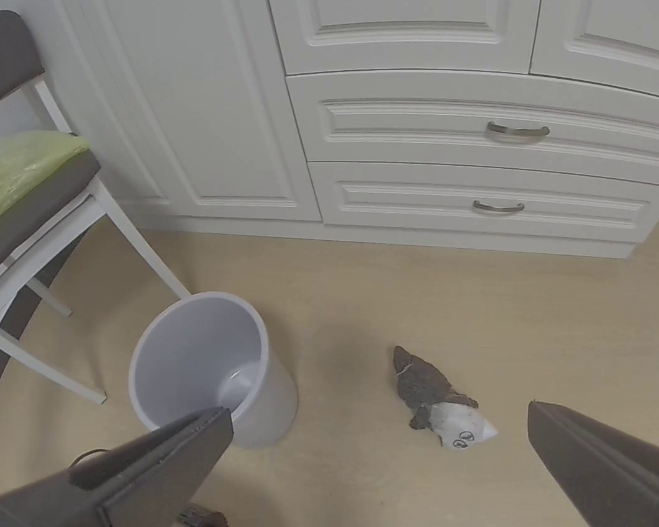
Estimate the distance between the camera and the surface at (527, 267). Roughly 0.688 metres from the viewpoint.
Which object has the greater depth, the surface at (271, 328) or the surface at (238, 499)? I think the surface at (271, 328).
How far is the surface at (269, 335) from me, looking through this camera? 0.719 metres or so.
